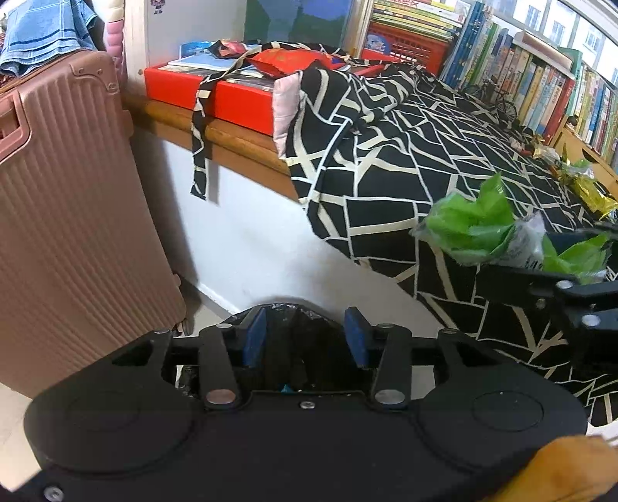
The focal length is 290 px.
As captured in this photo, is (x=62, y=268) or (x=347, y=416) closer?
(x=347, y=416)

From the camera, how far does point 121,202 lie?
40.0 centimetres

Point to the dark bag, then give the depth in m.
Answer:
[288, 315], 0.484 m

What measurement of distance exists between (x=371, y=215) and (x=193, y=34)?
0.442 m

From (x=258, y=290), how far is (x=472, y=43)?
31.80 inches

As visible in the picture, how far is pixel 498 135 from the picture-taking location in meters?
0.495

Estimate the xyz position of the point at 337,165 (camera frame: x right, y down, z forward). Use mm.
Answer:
(31, -78, 286)

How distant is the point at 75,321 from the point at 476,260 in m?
0.575

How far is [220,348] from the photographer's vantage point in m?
0.085

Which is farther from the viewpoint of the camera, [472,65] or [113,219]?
[472,65]

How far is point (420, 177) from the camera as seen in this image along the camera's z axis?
0.305m

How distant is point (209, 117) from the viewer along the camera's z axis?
33.7 centimetres

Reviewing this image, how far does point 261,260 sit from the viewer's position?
530mm

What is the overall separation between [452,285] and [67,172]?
0.502m

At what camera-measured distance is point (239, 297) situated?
2.288ft

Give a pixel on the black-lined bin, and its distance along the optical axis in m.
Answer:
[294,348], 0.524 m

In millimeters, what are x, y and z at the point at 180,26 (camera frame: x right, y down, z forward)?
(-214, -368, 355)

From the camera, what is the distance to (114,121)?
12.56 inches

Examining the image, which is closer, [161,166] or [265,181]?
[265,181]
